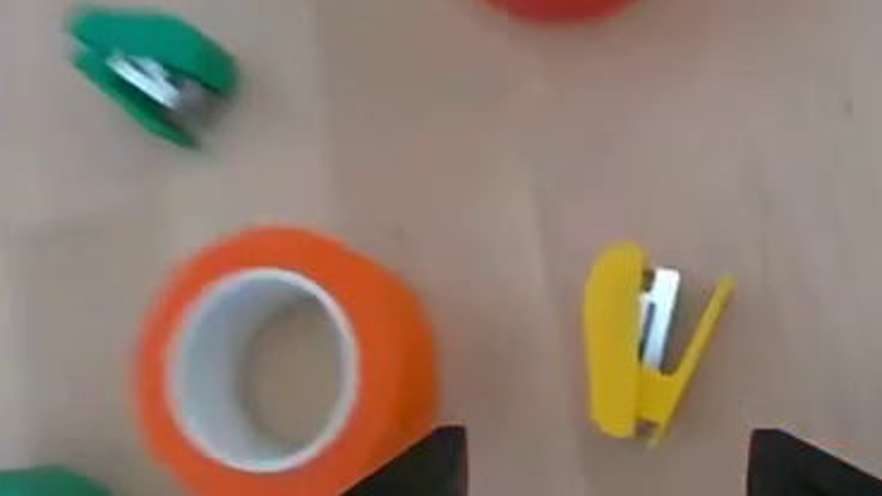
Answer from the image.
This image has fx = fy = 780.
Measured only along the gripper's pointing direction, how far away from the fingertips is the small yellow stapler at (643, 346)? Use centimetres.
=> 5.2 centimetres.
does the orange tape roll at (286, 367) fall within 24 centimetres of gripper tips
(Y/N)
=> Y.
